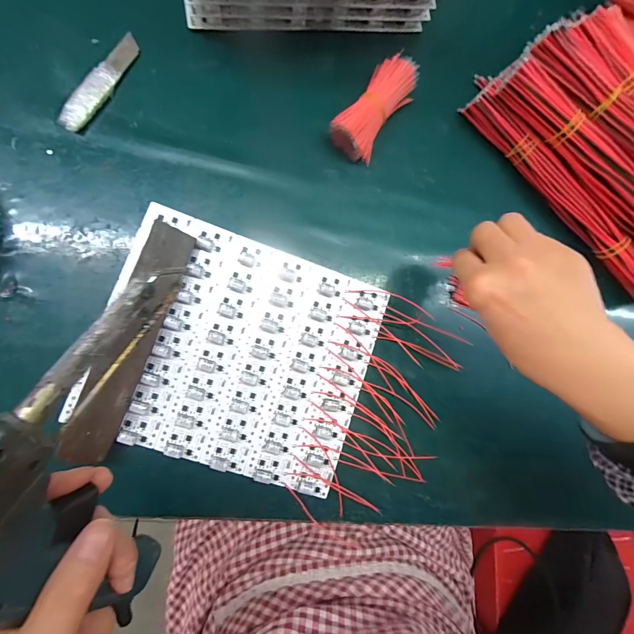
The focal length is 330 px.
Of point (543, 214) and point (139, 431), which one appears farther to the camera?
point (543, 214)

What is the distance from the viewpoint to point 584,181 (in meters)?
0.332

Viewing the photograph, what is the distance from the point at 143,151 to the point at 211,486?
0.998 feet

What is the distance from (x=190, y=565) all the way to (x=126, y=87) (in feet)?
1.666

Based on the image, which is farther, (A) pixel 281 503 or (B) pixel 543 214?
(B) pixel 543 214

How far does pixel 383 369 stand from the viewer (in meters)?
0.316

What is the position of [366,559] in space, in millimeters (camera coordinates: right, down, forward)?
(51, 246, 336)

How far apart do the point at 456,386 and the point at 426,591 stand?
0.200 meters

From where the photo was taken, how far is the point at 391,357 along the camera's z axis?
32.9cm

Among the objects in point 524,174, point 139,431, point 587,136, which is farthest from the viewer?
point 524,174

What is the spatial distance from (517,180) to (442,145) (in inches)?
3.60

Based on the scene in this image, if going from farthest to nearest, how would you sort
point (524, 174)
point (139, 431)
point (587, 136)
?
point (524, 174) → point (587, 136) → point (139, 431)

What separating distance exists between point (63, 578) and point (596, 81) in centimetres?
52.5

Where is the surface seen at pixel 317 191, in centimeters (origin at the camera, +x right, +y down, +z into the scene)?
(0.1, -12.5, 32.9)

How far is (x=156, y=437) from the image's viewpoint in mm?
286

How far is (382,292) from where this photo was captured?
329mm

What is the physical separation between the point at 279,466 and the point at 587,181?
409 mm

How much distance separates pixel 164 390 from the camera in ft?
0.955

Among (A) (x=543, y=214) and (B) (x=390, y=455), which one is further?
(A) (x=543, y=214)

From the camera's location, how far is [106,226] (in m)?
0.294

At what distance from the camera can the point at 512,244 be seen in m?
0.229

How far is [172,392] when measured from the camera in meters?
0.292

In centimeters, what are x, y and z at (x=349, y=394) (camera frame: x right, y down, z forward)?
(3.1, 7.3, 31.6)
